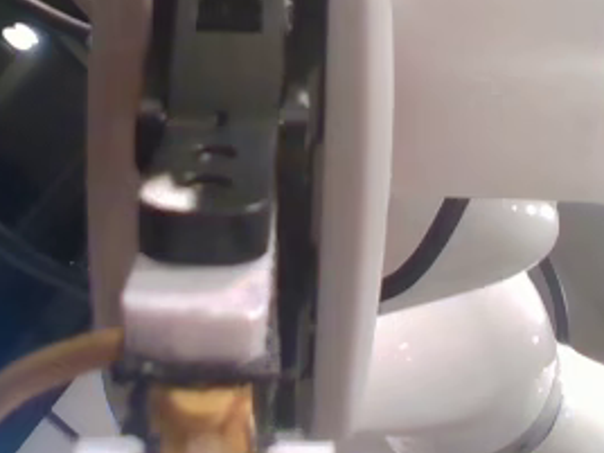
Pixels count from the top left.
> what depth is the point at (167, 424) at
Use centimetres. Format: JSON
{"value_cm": 13.9}
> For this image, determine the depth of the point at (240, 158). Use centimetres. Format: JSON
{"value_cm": 14.5}
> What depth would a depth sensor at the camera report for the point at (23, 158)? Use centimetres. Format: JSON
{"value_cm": 341.8}
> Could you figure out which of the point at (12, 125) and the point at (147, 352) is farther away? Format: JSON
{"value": "point at (12, 125)"}
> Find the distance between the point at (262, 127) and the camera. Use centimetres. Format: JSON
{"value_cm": 14.0}
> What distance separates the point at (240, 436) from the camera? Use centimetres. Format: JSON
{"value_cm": 13.8}
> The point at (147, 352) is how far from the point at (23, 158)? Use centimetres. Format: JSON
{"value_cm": 335.4}
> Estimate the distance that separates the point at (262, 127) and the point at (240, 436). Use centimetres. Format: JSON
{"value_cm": 3.1}
